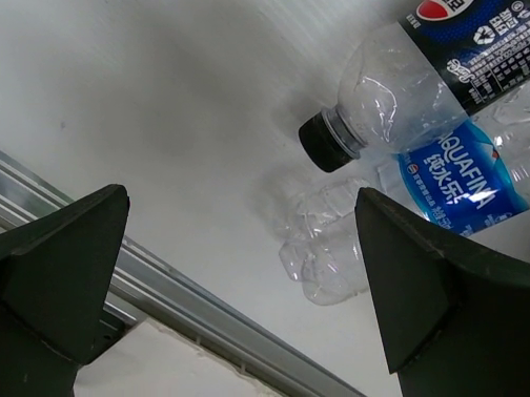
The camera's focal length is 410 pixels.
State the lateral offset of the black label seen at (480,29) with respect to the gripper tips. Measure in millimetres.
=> 92 mm to the right
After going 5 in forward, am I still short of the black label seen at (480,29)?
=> no
